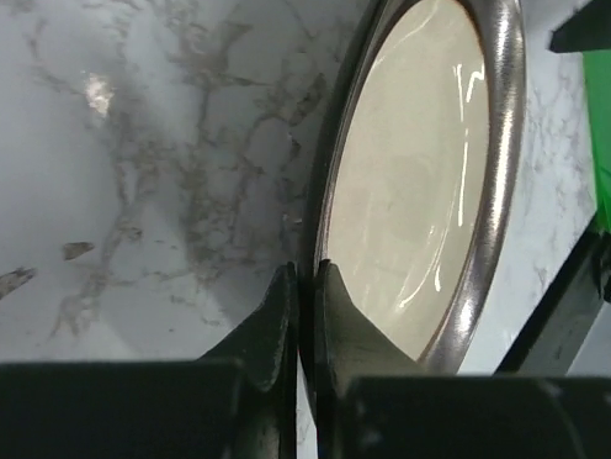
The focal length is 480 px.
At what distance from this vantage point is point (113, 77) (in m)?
0.145

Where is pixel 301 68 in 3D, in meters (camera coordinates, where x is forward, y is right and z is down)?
(0.193, -0.002, -0.065)

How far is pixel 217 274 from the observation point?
0.618 ft

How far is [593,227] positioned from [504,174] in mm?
299

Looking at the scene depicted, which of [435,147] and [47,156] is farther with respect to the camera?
[435,147]

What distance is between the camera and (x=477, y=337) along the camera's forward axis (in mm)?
365

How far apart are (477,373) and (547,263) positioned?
13.2 cm

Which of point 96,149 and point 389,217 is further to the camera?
point 389,217

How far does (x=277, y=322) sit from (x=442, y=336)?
20.0 centimetres

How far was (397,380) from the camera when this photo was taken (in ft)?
0.111

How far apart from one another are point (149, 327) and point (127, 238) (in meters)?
0.035

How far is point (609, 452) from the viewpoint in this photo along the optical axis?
30 millimetres

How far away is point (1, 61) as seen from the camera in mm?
125

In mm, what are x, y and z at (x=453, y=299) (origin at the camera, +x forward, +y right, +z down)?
(279, 86, 40)

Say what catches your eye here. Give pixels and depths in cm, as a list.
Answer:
- metal plate (430, 162): 24.5 cm

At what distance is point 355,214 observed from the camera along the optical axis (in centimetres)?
21.2

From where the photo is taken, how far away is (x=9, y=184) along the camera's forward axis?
0.133 metres

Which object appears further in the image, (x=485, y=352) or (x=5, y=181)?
(x=485, y=352)
